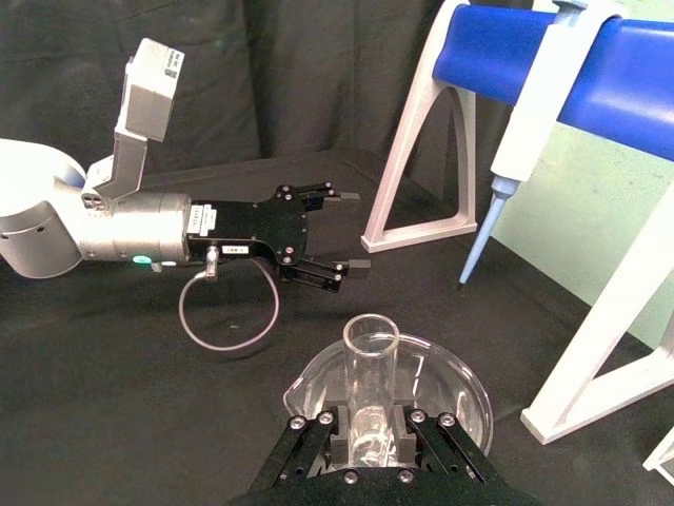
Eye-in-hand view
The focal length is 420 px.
- more remote of the point at <419, 221> and the point at <500, 191>: point at <419, 221>
- measured depth of the point at <113, 233> (centimeters): 31
- closest to lens, the point at <326, 224> or the point at <122, 415>: point at <122, 415>
